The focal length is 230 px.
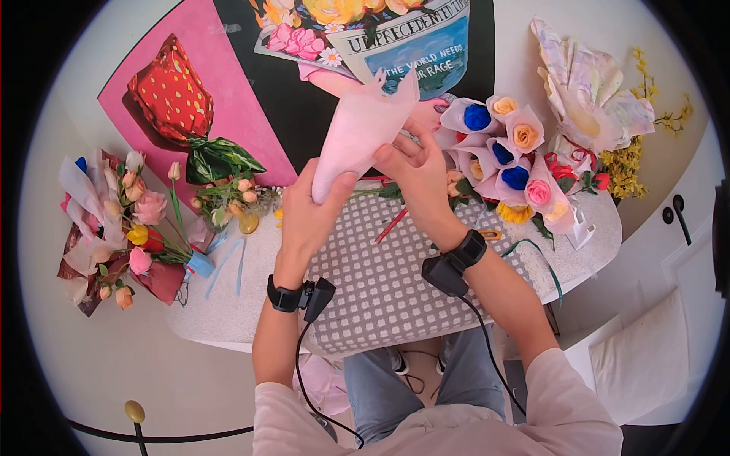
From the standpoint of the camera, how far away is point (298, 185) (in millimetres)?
263

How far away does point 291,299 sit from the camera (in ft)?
0.970

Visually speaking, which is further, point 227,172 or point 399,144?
point 227,172

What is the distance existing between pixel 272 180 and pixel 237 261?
0.222 meters

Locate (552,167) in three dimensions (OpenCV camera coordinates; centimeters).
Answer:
(42.0, -16.8, 41.4)

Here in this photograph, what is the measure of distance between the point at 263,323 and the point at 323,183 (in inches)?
8.63

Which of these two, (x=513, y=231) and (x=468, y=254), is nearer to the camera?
(x=468, y=254)

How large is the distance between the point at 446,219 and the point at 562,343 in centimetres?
115.4

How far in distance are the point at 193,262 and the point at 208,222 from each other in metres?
0.140

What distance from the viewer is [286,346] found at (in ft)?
0.995

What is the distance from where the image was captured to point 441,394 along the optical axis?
0.555m

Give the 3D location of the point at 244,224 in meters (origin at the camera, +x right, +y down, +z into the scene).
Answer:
(-0.320, -0.036, 0.514)

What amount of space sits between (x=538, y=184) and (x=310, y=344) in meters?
0.497

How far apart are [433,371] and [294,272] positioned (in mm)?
959

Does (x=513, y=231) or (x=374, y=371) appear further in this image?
(x=374, y=371)

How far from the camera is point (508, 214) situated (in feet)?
1.372

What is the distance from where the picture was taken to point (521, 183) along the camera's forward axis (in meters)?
0.381

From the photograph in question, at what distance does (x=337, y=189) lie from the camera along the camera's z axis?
0.255 metres

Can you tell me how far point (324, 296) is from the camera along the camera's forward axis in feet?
1.058

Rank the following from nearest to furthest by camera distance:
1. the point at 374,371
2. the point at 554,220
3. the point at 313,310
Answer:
the point at 313,310 → the point at 554,220 → the point at 374,371

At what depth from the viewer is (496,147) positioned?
395mm

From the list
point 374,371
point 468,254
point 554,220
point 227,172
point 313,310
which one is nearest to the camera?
point 468,254

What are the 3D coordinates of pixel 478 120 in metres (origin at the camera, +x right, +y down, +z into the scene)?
(0.197, -0.225, 0.372)
